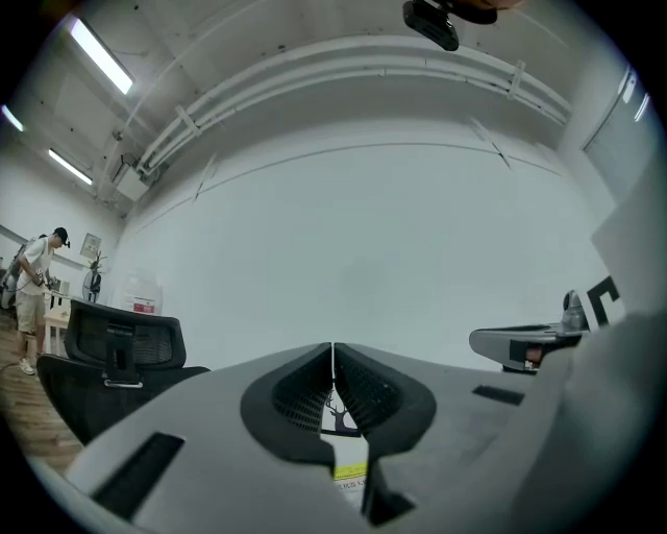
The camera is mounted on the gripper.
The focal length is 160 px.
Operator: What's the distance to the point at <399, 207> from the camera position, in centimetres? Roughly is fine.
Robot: 68 cm
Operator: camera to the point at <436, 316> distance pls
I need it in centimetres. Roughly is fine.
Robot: 51 cm
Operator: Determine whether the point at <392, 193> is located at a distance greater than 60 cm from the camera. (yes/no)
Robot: yes
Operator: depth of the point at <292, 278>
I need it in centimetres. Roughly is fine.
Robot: 68 cm
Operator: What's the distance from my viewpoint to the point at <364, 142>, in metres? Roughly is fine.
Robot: 0.88 m
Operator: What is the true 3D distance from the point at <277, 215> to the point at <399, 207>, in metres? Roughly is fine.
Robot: 0.63 m
